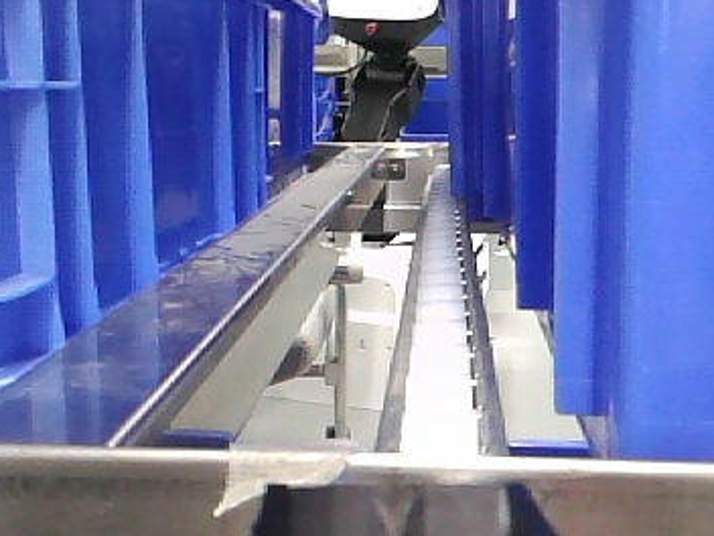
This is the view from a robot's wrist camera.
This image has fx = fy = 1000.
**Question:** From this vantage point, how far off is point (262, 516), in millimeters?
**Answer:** About 100 mm.

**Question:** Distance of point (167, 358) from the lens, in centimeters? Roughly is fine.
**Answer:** About 28 cm.

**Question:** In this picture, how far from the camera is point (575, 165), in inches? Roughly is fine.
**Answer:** About 9 in.

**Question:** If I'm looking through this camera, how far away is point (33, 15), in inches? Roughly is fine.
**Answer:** About 11 in.

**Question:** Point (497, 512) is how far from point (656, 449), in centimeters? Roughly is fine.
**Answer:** About 13 cm.

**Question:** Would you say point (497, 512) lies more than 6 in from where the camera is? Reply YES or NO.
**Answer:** NO.

